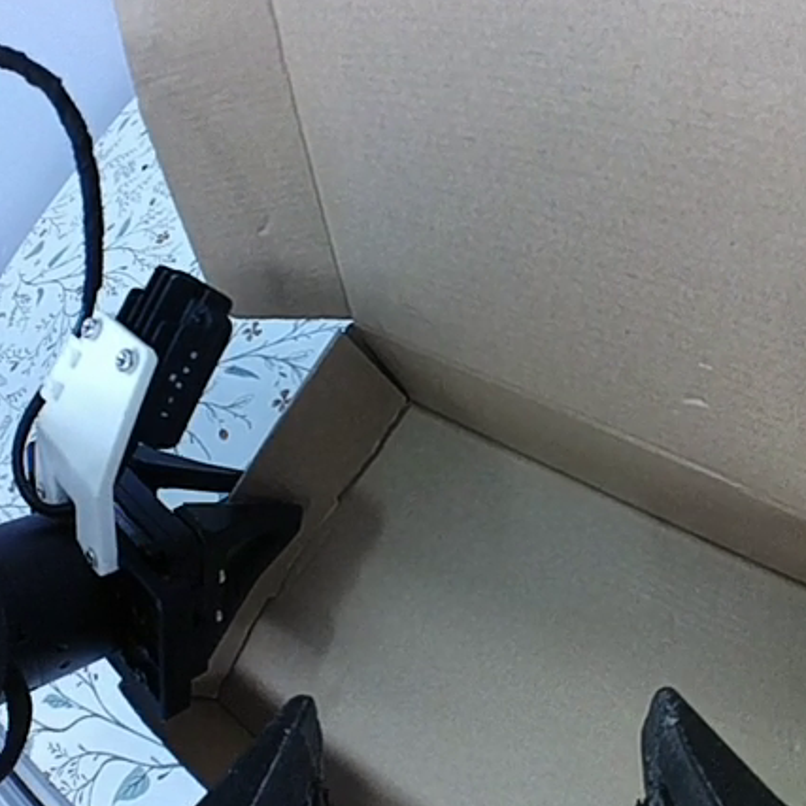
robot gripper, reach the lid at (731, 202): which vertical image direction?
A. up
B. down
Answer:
A.
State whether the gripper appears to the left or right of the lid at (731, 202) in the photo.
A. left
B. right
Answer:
A.
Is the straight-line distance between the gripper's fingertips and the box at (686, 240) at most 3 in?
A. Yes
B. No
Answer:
B.
